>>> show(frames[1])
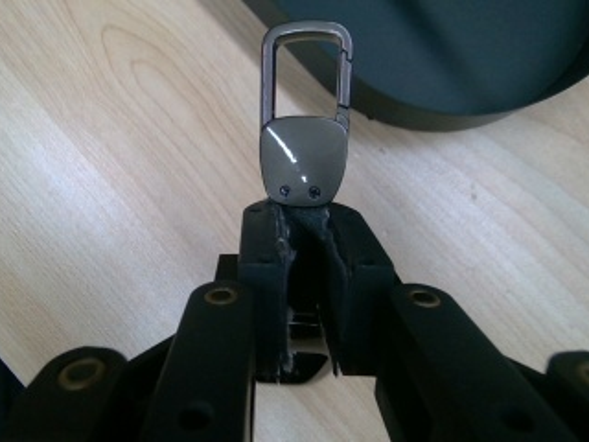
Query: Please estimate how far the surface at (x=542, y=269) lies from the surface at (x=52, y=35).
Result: 9.9 inches.
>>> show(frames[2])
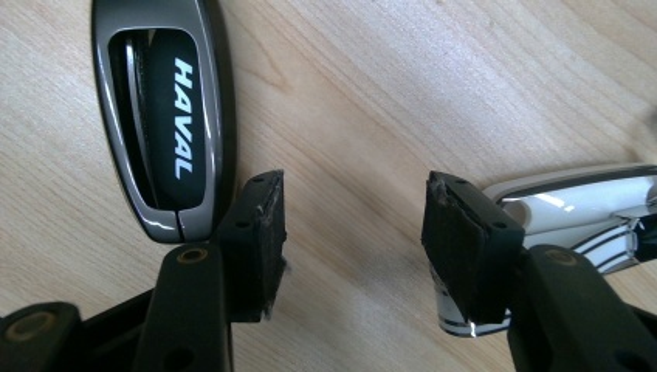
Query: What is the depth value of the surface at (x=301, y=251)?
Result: 5.0 inches.
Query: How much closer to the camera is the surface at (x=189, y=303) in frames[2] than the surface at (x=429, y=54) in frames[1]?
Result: 5.1 inches.
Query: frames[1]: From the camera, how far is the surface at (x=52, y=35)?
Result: 7.0 inches.
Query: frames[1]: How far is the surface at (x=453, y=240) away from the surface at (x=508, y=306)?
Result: 1.6 inches.
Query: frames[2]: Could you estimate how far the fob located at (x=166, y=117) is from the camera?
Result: 4.2 inches.
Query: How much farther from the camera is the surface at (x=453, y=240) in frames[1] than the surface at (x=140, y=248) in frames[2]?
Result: 2.5 inches.
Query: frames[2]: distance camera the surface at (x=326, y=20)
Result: 4.5 inches.
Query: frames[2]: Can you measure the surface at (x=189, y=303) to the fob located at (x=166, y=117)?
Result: 2.8 inches.
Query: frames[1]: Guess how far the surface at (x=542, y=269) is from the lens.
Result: 7.5 inches.
